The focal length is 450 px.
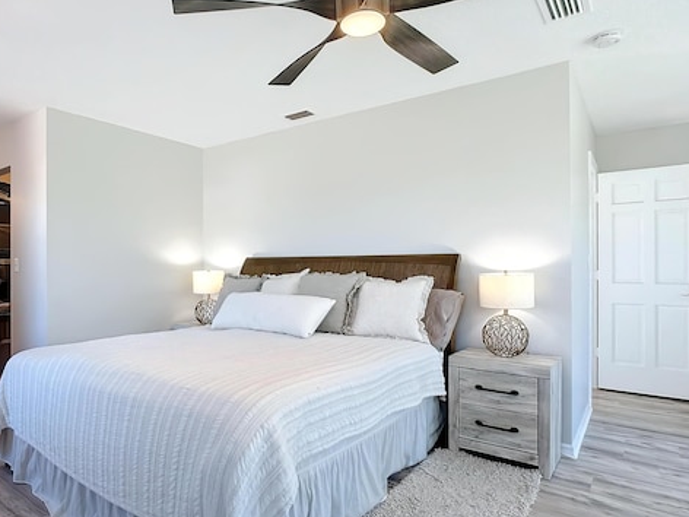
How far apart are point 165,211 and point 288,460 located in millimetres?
3708

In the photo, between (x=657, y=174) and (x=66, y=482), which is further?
(x=657, y=174)

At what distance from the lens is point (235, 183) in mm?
4776

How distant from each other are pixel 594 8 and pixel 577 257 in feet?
5.00

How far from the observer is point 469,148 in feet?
11.3

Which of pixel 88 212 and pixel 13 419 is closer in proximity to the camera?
pixel 13 419

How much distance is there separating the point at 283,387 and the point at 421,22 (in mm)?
2084

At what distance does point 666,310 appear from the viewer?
175 inches

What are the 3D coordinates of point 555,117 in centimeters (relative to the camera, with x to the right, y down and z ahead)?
(136, -91, 312)

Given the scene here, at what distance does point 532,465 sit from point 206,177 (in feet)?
13.5

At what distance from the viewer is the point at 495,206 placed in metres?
3.33

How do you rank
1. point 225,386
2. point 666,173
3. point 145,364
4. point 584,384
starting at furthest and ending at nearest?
point 666,173
point 584,384
point 145,364
point 225,386

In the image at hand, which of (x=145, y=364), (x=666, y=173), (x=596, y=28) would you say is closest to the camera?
(x=145, y=364)

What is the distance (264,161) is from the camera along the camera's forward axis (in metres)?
4.58

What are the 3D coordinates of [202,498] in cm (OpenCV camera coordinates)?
(-48, 81, 145)

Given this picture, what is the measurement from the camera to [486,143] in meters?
3.38

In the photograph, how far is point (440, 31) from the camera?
2.68m

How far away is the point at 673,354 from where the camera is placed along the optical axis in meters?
4.39

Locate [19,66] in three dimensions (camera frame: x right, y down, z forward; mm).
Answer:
(-2152, -1269, 2853)

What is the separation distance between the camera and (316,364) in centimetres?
216

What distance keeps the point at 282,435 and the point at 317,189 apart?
2965 millimetres

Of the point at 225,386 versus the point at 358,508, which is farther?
the point at 358,508

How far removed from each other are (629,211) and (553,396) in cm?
275
